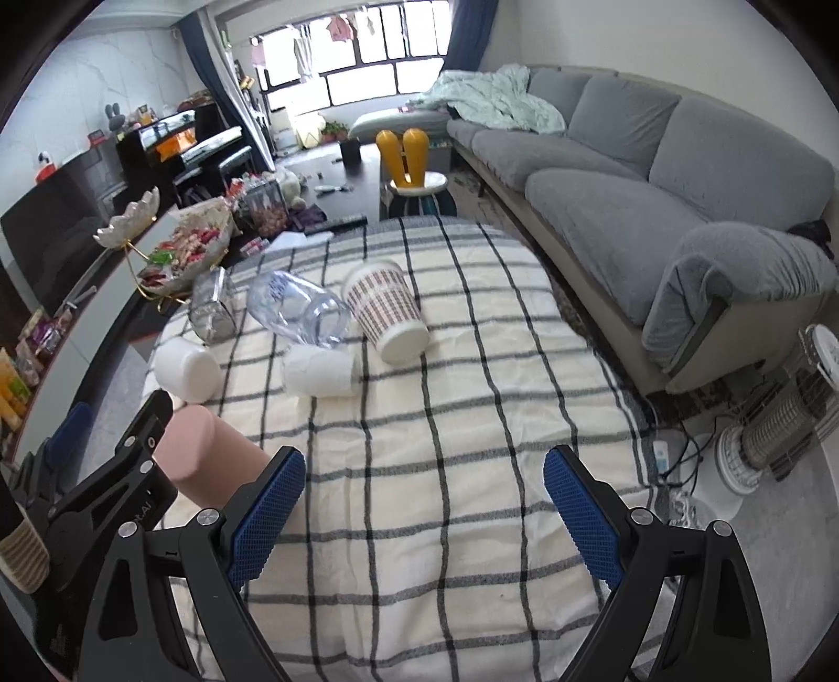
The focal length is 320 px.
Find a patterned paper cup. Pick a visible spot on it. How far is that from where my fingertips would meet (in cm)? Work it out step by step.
Where the fingertips would meet: at (426, 450), depth: about 12.9 cm
Patterned paper cup: at (377, 294), depth: about 30.5 cm
Forward = object depth - fingertip depth = 30.5 - 12.9 = 17.6 cm
Right of the fingertips: about -4.6 cm
Down from the fingertips: about -10.1 cm
Distance = sqrt(forward^2 + right^2 + down^2) = sqrt(17.6^2 + (-4.6)^2 + (-10.1)^2) = 20.8 cm
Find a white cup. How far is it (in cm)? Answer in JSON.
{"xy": [187, 370], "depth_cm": 27.6}
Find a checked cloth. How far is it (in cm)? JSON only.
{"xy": [423, 555], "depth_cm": 20.4}
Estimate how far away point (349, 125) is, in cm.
358.0
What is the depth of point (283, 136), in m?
3.43
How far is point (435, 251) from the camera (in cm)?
44.4
